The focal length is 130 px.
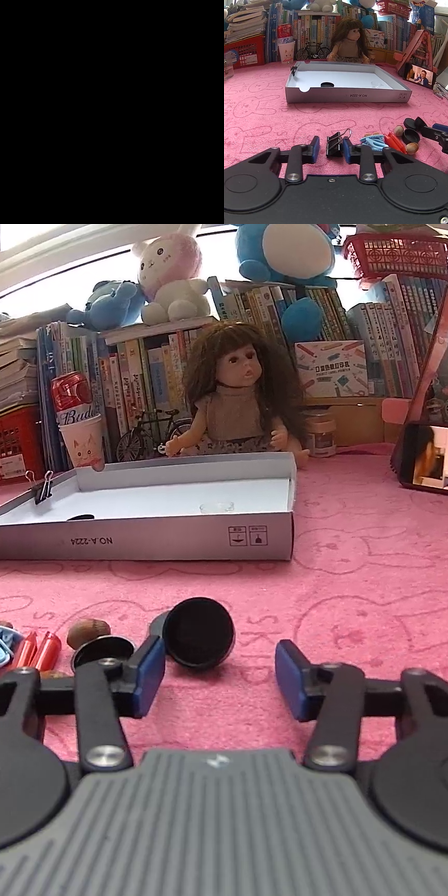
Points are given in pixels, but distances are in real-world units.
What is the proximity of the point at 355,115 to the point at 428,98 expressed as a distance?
0.32 metres

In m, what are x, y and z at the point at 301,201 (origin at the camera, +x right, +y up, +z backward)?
(-0.014, -0.038, -0.043)

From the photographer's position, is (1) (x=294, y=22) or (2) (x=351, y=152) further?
(1) (x=294, y=22)

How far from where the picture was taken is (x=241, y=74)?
0.40 meters

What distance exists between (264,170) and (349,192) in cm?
4.8

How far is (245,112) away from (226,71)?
1.013ft

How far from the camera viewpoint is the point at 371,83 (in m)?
0.39

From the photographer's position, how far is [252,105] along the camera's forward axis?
23.4cm

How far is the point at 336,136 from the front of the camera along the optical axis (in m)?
0.17

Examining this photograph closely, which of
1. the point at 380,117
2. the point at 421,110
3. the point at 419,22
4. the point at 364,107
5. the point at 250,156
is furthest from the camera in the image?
the point at 419,22

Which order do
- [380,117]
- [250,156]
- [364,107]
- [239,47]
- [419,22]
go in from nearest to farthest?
[250,156] → [380,117] → [364,107] → [239,47] → [419,22]

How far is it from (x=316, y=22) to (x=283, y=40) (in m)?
0.21

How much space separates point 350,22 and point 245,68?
524 mm

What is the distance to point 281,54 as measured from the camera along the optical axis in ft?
1.60

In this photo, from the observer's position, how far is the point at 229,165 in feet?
0.39

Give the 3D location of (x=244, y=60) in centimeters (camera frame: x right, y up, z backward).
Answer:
(-44.6, 25.2, -47.3)

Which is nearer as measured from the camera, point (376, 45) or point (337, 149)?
point (337, 149)

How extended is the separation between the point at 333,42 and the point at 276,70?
0.28 metres

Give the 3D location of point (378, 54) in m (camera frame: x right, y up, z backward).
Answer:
(0.238, 0.314, -0.629)

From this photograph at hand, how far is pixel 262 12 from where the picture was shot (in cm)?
37.1

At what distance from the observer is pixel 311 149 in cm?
10.4

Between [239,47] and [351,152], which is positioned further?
[239,47]

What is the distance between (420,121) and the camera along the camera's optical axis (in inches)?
8.16
